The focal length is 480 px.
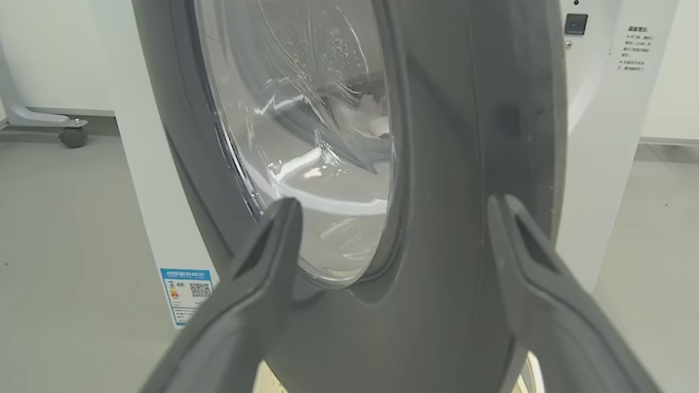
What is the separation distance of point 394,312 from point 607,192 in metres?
0.451

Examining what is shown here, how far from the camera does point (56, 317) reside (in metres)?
0.768

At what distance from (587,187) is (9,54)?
4.213ft

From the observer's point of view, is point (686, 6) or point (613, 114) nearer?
point (613, 114)

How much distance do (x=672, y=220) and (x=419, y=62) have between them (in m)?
1.098

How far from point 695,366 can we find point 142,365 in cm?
77.8

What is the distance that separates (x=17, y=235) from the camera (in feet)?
3.116

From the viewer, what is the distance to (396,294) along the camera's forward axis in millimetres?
176

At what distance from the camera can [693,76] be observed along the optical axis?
106.3 cm

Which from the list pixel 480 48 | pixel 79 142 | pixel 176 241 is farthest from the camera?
pixel 79 142

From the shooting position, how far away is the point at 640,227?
3.158ft

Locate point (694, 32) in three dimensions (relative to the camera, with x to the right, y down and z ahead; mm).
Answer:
(788, -371, 1003)

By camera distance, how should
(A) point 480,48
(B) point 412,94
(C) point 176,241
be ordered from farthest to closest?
1. (C) point 176,241
2. (B) point 412,94
3. (A) point 480,48

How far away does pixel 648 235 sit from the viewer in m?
0.938

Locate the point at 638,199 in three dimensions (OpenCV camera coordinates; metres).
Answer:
(0.666, 0.011, 1.058)

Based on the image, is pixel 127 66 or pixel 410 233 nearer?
pixel 410 233

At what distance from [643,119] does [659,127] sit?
0.826m

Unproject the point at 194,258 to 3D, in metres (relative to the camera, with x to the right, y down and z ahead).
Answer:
(-0.191, 0.079, 0.622)

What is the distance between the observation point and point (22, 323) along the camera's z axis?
758 millimetres

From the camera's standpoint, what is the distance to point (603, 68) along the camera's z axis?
17.93 inches

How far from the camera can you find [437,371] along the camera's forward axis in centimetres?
17.4

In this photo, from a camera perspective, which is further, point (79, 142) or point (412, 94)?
point (79, 142)

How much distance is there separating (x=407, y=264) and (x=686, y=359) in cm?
73.1
